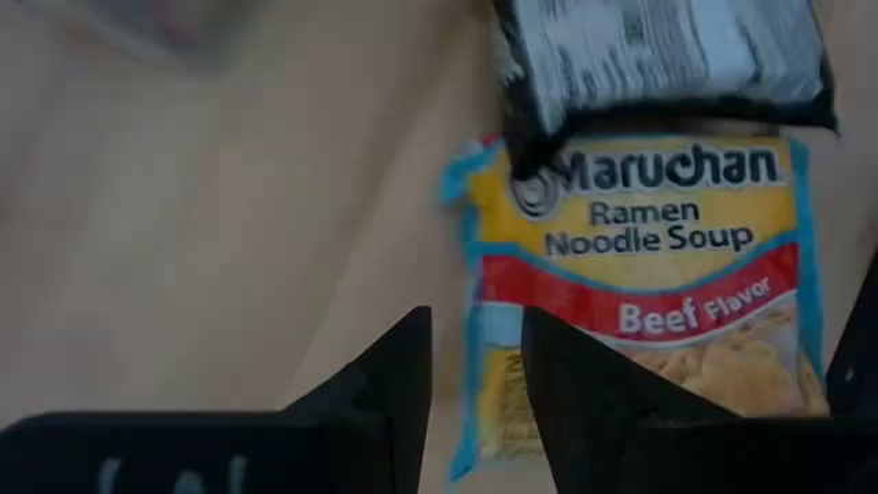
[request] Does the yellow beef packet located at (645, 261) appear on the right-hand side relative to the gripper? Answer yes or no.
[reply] Yes
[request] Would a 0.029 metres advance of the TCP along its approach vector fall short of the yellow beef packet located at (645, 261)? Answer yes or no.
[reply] Yes
